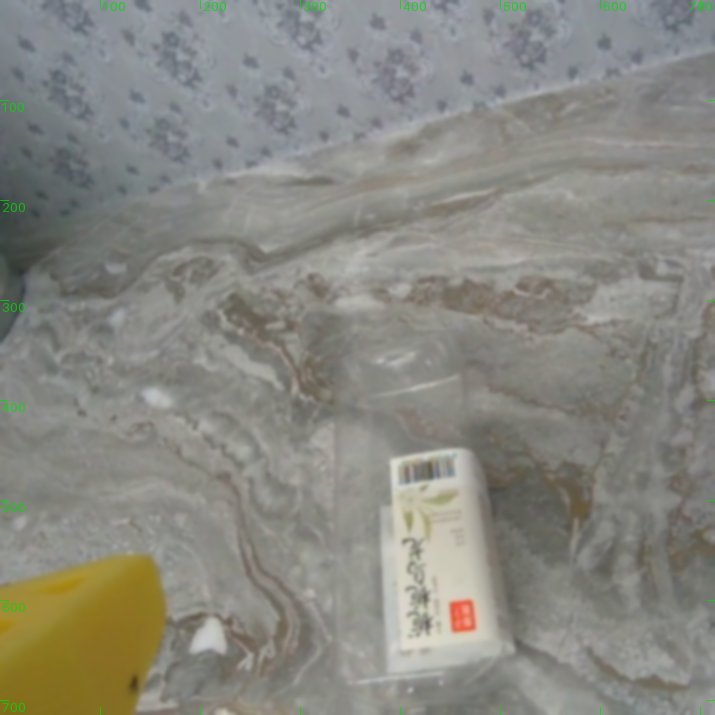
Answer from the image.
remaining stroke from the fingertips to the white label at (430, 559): 0.11 m
